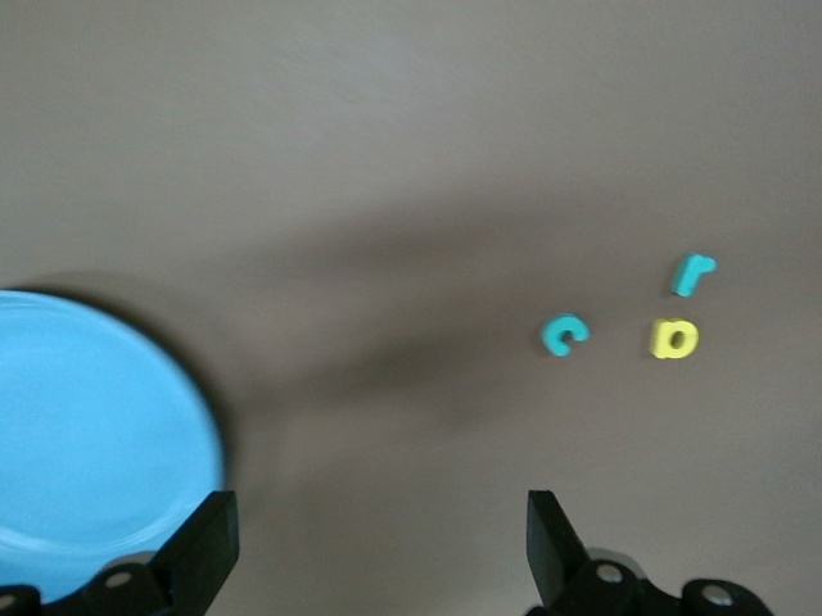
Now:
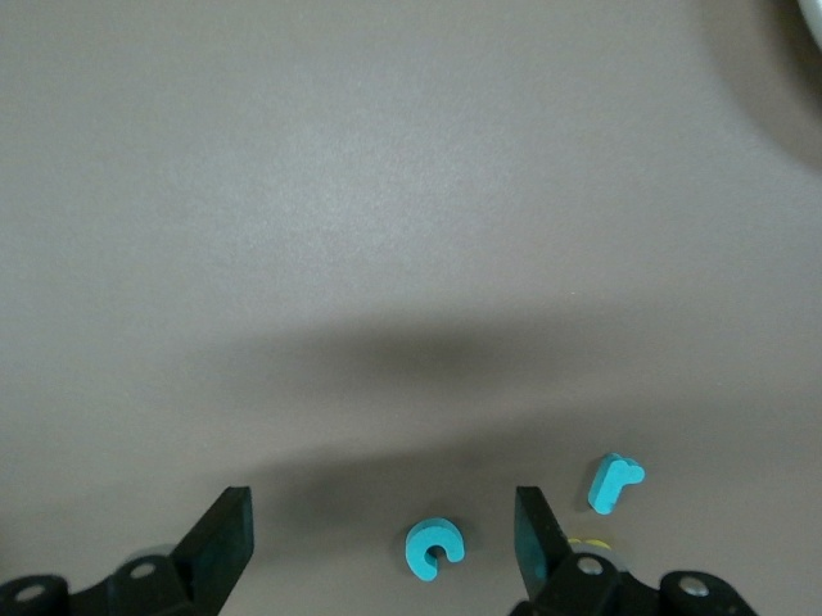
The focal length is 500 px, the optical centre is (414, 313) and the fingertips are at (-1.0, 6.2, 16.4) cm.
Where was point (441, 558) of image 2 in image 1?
[571, 339]
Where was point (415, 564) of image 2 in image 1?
[551, 345]
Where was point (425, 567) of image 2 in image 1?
[560, 347]
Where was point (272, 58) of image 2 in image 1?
out of view
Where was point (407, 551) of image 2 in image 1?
[544, 337]
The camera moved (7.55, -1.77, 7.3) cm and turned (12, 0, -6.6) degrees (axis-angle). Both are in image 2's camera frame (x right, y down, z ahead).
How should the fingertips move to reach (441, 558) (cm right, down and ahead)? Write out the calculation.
Match in image 1: (571, 339)
Lens distortion: small
Without the rotation = (571, 339) rotated by (-12, 0, 6.6) degrees = (567, 465)
Parallax in x = 567 - 441 = 126 px
Pixels from centre = 567 - 414 = 153 px
Depth = (focal length * move right - pixels from centre * move ahead) / parallax = (500 * 7.55 - 153 * 7.3) / 126 = (3775 - 1116.9) / 126 = 2658.1 / 126 = 21.1 cm
Right of the camera = (x - centre x) * depth / focal length = (441 - 414) * 21.1 / 500 = 1.1 cm
Down from the camera = (y - centre y) * depth / focal length = (558 - 313) * 21.1 / 500 = 10.3 cm
From the fingertips = (right, down, depth) - fingertips = (1.1, 10.3, 21.1) - (-1.0, 6.2, 16.4) = (2.1, 4.1, 4.7) cm
Is that point where the fingertips would close? no
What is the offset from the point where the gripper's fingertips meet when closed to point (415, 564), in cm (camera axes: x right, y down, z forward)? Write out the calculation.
Match in image 1: (551, 345)
Lens distortion: small
Without the rotation = (551, 345) rotated by (-12, 0, 6.6) degrees = (545, 469)
Parallax in x = 545 - 415 = 130 px
Pixels from centre = 545 - 414 = 131 px
Depth = (focal length * move right - pixels from centre * move ahead) / parallax = (500 * 7.55 - 131 * 7.3) / 130 = (3775 - 956.3) / 130 = 2818.7 / 130 = 21.7 cm
Right of the camera = (x - centre x) * depth / focal length = (415 - 414) * 21.7 / 500 = 0.0 cm
Down from the camera = (y - centre y) * depth / focal length = (564 - 313) * 21.7 / 500 = 10.9 cm
From the fingertips = (right, down, depth) - fingertips = (0.0, 10.9, 21.7) - (-1.0, 6.2, 16.4) = (1.0, 4.7, 5.3) cm
Is that point where the fingertips would close? no
